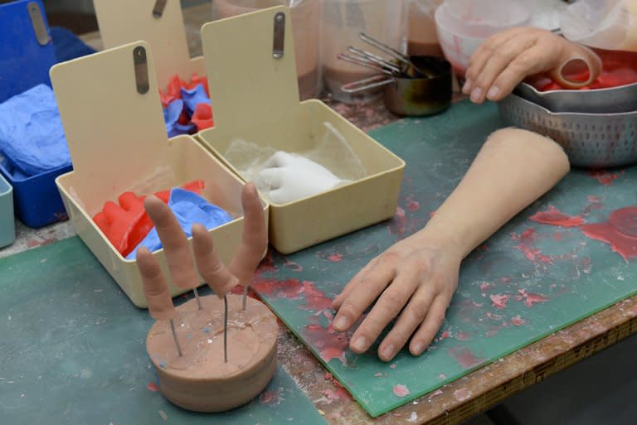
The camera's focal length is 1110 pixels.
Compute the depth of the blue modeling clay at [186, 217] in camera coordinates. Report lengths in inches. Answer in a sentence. The camera is separated from the blue modeling clay at [186, 217] by 49.3 in.
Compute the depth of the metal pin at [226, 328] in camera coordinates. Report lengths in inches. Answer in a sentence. The camera is separated from the metal pin at [226, 328] by 42.9 in.
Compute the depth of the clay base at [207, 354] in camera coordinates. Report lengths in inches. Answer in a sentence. The camera is separated from the clay base at [207, 354] by 43.3 in.
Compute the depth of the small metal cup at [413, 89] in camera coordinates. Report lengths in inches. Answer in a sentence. The camera is separated from the small metal cup at [413, 89] by 60.4 in.
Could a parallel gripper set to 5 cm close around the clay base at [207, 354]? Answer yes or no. No
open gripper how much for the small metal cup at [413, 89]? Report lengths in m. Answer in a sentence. The small metal cup at [413, 89] is roughly 0.083 m across.
